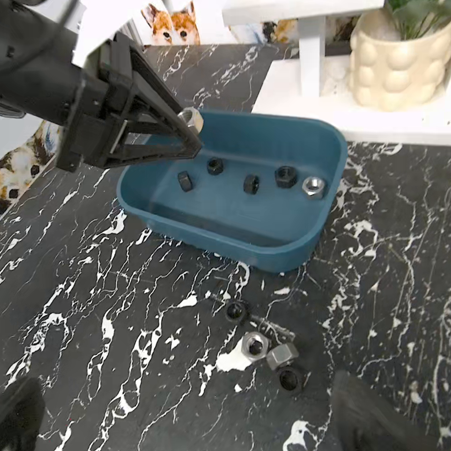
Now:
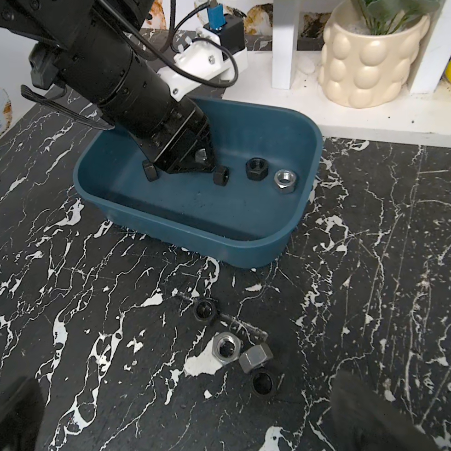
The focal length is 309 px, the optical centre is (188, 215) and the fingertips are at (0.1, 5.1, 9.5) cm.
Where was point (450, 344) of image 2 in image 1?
out of view
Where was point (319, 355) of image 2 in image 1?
[345, 356]
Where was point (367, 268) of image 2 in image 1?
[396, 272]
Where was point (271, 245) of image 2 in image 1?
[296, 251]
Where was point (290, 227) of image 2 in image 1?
[314, 232]
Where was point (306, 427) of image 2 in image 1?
[331, 423]
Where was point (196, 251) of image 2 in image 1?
[228, 257]
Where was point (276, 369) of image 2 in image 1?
[303, 368]
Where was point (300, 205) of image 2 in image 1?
[324, 211]
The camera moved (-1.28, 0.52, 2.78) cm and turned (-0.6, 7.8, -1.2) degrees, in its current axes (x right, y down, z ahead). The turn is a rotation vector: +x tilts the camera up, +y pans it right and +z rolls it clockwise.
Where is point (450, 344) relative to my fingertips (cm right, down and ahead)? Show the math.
Match in image 1: out of view, so can't triangulate
Estimated depth ≈ 23.9 cm
Right of the camera ≈ 20.4 cm
Down from the camera ≈ 9.4 cm
From the fingertips = (right, down, depth) - fingertips = (20.4, 9.4, 23.9) - (0.1, 5.1, 9.5) = (20.3, 4.3, 14.4) cm
Would the fingertips close on that exact spot? no
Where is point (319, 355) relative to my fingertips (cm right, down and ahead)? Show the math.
Match in image 1: (345, 356)
Lens distortion: small
With the camera's turn undone = (345, 356) rotated by (0.6, -7.8, 1.2) degrees = (292, 347)
Parallax in x = 292 - 319 = -27 px
Pixels from centre = 292 - 188 = 104 px
Depth = (focal length * move right - pixels from centre * move ahead) / parallax = (309 * (-1.28) - 104 * 2.78) / (-27) = (-395.52 - 289.12) / (-27) = -684.64 / (-27) = 25.4 cm
Right of the camera ≈ 10.8 cm
Down from the camera ≈ 10.8 cm
From the fingertips = (right, down, depth) - fingertips = (10.8, 10.8, 25.4) - (0.1, 5.1, 9.5) = (10.7, 5.7, 15.9) cm
Would the fingertips close on that exact spot? no
